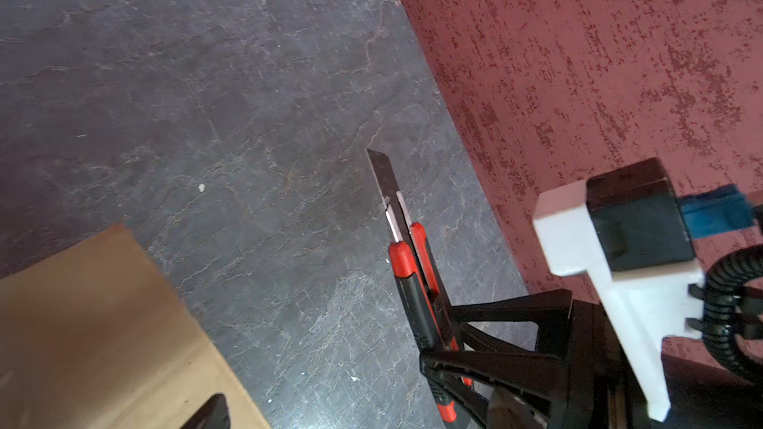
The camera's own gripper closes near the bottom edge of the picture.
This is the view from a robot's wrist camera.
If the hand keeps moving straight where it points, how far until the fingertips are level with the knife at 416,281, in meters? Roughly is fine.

Still 0.09 meters.

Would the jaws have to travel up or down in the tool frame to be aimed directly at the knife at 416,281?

Shift down.

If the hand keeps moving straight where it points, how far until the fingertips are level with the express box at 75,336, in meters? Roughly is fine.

Still 0.03 meters.

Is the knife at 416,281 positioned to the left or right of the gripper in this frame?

Right, no doubt.

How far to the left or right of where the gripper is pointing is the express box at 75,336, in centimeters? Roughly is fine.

10 centimeters to the left, more or less.

